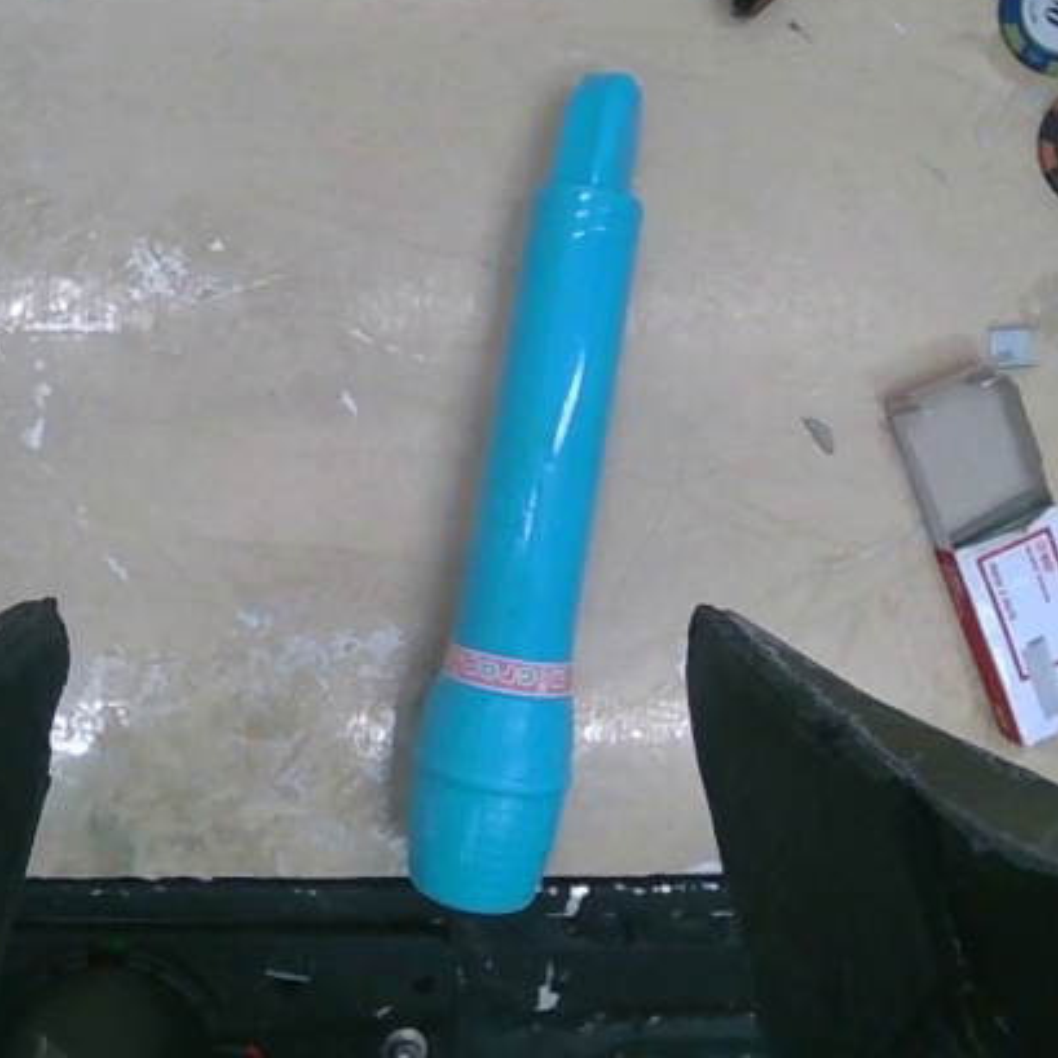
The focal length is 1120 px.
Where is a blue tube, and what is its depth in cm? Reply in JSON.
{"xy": [490, 779], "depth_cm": 29.4}
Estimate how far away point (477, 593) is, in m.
0.305
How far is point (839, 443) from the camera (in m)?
0.350
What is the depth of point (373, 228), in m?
0.326
